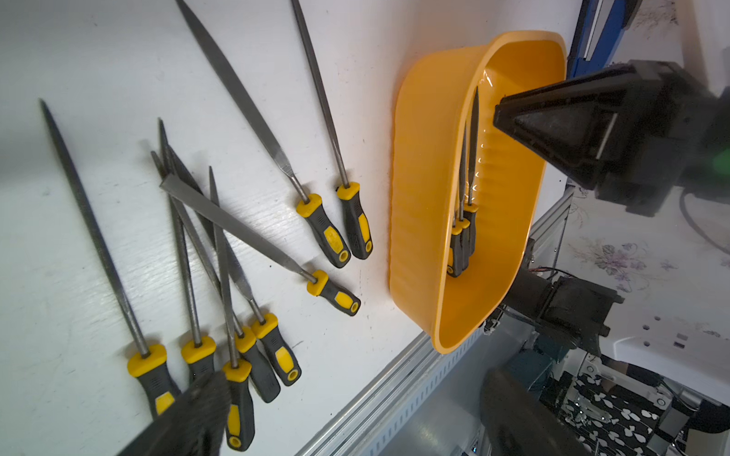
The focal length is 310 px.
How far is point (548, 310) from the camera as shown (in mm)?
461

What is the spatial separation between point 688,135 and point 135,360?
30.0cm

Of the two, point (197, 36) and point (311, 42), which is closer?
point (197, 36)

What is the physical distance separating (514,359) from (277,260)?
0.758m

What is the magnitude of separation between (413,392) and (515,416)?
0.384m

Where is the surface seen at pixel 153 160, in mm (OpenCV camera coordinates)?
(-95, -29, 135)

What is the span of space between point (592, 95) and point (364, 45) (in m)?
0.148

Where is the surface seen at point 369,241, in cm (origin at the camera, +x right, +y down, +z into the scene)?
(0.3, 0.9, 24.1)

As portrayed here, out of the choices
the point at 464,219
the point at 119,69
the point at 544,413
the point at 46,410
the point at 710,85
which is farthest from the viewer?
the point at 464,219

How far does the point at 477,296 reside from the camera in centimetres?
34.3

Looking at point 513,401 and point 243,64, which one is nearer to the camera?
point 513,401

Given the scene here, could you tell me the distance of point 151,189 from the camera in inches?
5.52

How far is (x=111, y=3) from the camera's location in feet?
0.359

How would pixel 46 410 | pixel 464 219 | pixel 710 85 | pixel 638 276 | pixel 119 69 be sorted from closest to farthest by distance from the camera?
pixel 119 69 → pixel 46 410 → pixel 710 85 → pixel 464 219 → pixel 638 276

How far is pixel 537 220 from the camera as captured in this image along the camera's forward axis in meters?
0.579

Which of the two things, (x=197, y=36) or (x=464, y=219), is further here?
(x=464, y=219)

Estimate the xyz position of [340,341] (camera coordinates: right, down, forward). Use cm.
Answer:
(-2.3, 9.5, 28.2)

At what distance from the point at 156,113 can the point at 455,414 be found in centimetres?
65.4

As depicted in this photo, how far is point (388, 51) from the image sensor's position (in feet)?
0.680

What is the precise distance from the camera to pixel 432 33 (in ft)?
0.757

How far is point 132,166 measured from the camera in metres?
0.132

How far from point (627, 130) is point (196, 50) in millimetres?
238

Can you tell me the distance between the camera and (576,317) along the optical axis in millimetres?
435
